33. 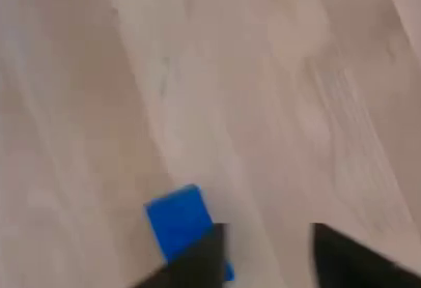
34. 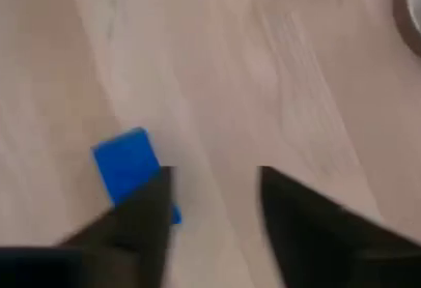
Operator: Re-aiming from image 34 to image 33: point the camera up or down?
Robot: Up
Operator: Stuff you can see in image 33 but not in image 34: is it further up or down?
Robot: Up
